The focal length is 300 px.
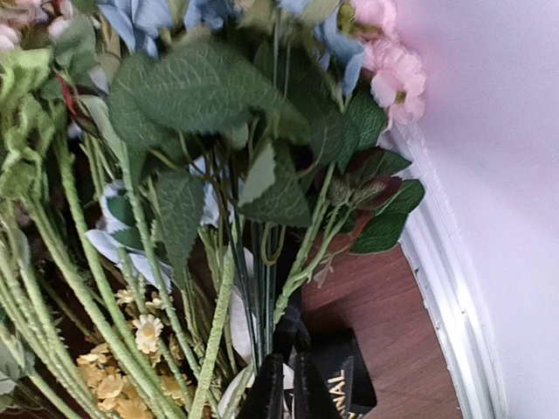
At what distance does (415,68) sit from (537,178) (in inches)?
4.43

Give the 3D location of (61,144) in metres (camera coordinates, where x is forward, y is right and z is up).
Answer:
(0.163, -0.155, 0.044)

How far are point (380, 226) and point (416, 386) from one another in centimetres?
12.9

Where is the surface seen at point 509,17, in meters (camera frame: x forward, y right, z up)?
(0.094, 0.111, 0.093)

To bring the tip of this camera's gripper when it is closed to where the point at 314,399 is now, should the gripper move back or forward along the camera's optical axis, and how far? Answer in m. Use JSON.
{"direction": "back", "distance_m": 0.028}

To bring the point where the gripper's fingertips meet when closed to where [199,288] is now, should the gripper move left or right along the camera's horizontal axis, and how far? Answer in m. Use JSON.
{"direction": "left", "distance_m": 0.052}

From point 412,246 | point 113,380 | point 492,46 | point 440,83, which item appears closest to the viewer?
point 492,46

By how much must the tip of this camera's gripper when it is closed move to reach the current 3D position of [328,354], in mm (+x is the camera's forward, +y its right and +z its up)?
(67, 25, -32)

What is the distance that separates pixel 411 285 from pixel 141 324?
0.177 m

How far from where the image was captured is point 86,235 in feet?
0.501

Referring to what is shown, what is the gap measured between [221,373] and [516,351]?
0.755 ft

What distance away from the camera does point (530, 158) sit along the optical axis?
0.123 meters

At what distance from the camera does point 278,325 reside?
161 mm

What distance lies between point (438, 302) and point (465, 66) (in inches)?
6.54

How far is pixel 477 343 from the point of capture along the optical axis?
0.627 ft

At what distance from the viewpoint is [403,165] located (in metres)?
0.182

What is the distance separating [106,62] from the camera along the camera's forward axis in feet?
0.443

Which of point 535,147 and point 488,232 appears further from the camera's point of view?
point 488,232

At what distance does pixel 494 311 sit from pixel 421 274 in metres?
0.085

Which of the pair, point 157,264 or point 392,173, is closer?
point 157,264

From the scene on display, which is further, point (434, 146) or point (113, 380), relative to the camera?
point (434, 146)

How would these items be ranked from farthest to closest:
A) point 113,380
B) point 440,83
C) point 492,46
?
1. point 440,83
2. point 113,380
3. point 492,46

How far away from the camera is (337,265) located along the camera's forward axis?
7.52 inches

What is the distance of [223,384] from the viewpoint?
15.5 centimetres

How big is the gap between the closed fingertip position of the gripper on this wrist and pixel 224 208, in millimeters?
85

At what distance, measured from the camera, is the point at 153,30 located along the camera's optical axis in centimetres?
10.4

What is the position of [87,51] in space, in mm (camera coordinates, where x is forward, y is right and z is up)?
(139, -123, 98)
